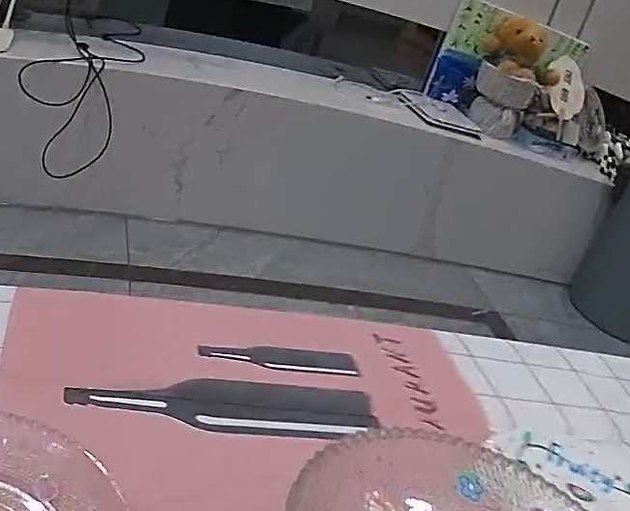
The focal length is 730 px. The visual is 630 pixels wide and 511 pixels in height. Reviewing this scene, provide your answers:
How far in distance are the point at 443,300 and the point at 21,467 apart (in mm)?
1279

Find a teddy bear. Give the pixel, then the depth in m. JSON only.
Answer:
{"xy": [516, 43], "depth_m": 1.619}

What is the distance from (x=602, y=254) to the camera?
1.664m

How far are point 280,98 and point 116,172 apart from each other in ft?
1.137

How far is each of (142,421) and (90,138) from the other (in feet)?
3.528

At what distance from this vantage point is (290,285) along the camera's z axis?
1.382 m

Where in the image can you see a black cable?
[75, 95]

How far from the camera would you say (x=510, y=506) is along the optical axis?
0.653 ft

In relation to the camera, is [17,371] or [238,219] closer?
[17,371]

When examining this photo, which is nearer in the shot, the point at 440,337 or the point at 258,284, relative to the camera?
the point at 440,337

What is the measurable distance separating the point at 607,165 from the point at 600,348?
49.3 centimetres

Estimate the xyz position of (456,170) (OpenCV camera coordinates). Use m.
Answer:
(0.307, -0.192, 1.568)

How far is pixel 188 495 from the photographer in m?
0.319

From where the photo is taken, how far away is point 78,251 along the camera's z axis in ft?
4.205

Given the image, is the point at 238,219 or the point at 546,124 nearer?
the point at 238,219

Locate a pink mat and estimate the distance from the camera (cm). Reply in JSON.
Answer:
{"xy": [162, 465], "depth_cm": 33.1}

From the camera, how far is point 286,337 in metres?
0.461

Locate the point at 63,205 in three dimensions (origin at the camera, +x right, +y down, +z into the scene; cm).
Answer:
(-49.1, -11.3, 137.5)

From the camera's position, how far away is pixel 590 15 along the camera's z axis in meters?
1.716

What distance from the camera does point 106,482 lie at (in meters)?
0.310
